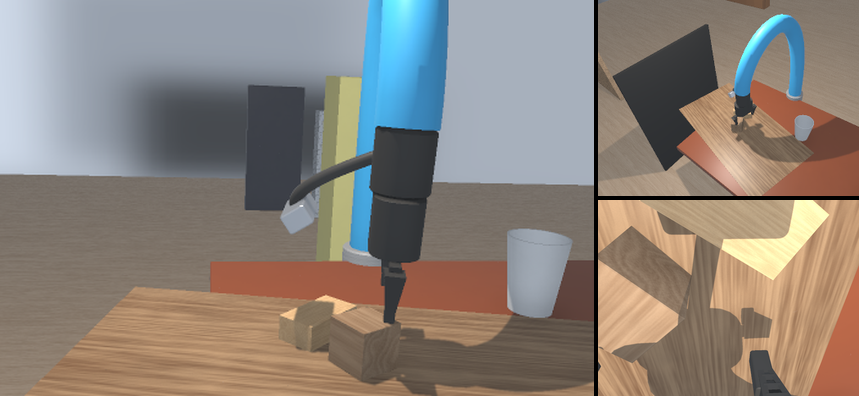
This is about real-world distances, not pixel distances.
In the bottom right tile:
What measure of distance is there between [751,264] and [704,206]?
1.66 inches

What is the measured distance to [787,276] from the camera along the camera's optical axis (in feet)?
0.528

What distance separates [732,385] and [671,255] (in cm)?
17.5

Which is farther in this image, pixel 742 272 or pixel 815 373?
pixel 815 373

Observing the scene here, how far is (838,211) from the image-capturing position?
0.444 feet

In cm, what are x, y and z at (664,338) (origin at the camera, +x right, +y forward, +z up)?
(-6.1, 18.9, -3.8)

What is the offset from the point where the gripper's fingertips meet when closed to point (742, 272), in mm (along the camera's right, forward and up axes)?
(42, 41, 55)

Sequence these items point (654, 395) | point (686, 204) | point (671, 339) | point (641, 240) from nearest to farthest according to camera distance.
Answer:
point (686, 204) < point (641, 240) < point (671, 339) < point (654, 395)

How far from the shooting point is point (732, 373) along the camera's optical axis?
0.228 metres

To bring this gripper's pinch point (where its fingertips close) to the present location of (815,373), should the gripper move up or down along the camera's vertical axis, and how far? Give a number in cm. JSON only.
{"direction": "down", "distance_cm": 5.6}

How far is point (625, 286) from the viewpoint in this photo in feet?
0.315

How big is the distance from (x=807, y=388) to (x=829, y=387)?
31 millimetres

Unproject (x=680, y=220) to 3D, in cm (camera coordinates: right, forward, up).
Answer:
(-2.5, 10.3, 4.0)

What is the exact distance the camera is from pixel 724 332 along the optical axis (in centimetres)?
19.1

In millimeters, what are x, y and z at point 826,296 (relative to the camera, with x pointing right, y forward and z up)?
(87, 176, 1)

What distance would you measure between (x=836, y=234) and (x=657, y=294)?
130 millimetres

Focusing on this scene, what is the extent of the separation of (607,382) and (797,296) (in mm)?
221

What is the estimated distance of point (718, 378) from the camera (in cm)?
23.2

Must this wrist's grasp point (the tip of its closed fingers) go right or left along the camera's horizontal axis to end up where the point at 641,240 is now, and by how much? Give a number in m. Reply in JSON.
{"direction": "left", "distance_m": 0.025}

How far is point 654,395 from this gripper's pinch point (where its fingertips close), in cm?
16.2

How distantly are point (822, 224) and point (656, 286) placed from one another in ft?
0.389

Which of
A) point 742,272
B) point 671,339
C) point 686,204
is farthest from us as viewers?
point 671,339

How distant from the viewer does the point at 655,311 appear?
4.18 inches

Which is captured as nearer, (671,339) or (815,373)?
(671,339)

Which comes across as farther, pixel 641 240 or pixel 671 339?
pixel 671 339

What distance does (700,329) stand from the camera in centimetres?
18.6

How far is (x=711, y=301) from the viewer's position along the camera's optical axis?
0.554 ft
